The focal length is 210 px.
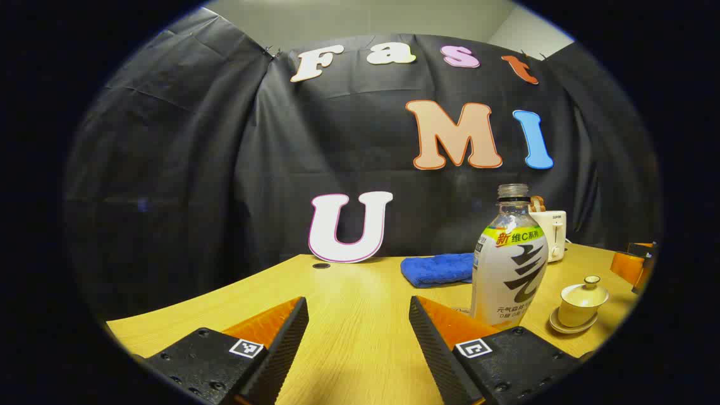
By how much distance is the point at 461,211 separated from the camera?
0.643m

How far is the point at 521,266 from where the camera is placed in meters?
0.130

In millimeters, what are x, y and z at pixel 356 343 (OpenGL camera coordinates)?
(-5, -195, -192)

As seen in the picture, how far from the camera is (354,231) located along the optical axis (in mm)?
666

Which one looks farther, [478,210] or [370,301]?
[478,210]

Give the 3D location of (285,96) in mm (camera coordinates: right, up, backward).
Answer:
(-308, 504, -694)

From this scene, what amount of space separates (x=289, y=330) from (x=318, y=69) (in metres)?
0.984

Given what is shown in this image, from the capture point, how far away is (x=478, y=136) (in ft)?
2.007

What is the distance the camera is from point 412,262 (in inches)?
19.12

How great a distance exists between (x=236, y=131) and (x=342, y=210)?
587mm

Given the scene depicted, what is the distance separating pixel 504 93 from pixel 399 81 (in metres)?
0.506

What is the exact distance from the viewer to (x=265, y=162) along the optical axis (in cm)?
68.6

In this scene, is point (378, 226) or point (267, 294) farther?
point (378, 226)

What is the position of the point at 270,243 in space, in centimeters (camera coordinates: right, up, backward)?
(-32.5, -16.7, -67.2)

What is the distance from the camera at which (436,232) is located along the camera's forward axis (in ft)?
2.140

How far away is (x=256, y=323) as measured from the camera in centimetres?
8.6

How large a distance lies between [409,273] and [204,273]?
74.2 cm

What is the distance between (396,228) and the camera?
655 mm

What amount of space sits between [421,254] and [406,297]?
1.156ft

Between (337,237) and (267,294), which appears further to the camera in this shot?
(337,237)

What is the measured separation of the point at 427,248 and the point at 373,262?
0.206 metres
